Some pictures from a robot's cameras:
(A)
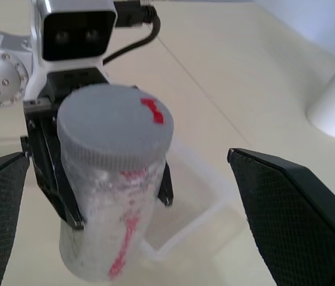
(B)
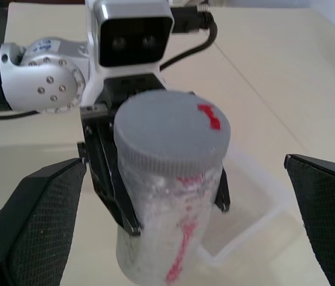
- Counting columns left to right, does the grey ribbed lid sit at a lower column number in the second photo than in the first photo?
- No
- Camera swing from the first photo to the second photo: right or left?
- Left
